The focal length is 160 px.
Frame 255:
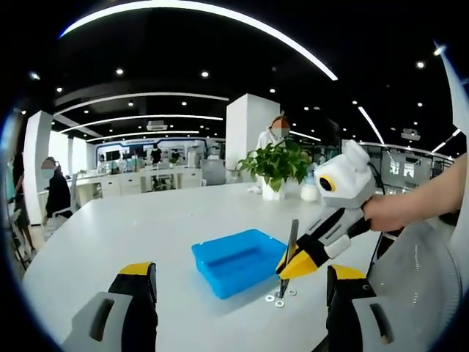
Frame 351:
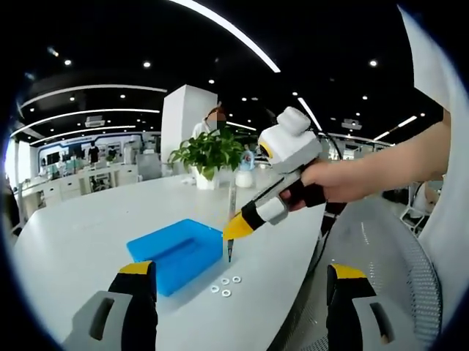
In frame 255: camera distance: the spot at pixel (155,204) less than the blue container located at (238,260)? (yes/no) No.
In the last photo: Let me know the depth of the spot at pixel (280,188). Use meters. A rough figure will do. 0.2 meters.
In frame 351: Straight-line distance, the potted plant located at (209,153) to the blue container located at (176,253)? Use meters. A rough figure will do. 0.5 meters.
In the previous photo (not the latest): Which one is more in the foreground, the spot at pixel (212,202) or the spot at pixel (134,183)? The spot at pixel (212,202).
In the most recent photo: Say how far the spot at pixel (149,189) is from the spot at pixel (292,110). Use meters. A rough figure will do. 0.9 meters.
